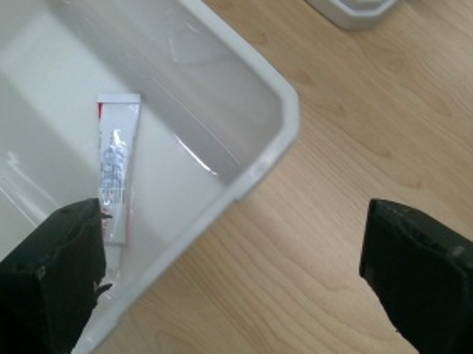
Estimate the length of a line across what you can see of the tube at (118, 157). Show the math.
Real size ~ 11.8 cm
Endpoints: (117, 245), (120, 94)
Size in pixels = sqrt((120 - 117)**2 + (245 - 94)**2) = 151 px
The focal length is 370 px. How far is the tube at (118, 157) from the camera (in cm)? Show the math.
Depth = focal length * real size / size in pixels = 370 * 11.8 / 151 = 28.9 cm
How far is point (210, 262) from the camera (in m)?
0.279
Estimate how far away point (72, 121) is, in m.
0.292
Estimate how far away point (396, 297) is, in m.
0.082
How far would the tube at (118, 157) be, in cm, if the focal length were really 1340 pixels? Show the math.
Depth = focal length * real size / size in pixels = 1340 * 11.8 / 151 = 104.7 cm
